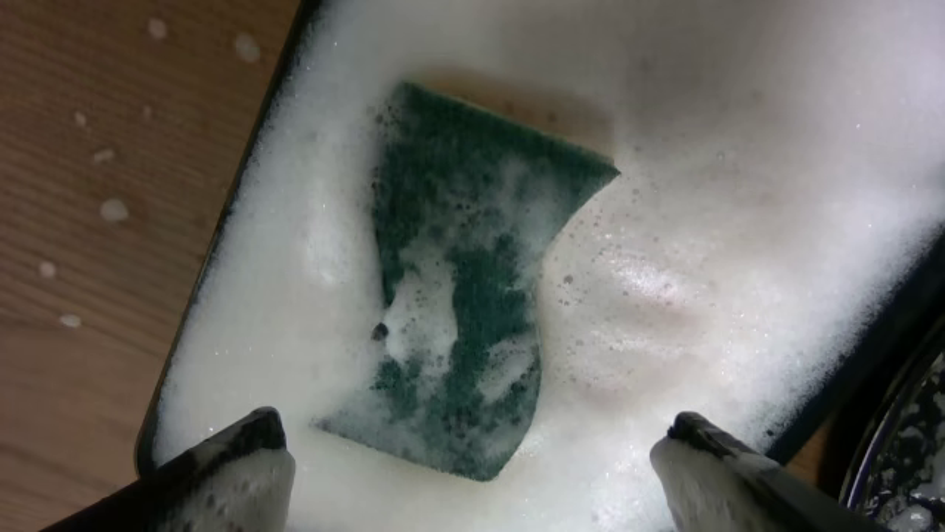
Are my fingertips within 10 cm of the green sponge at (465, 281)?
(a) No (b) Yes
(b) Yes
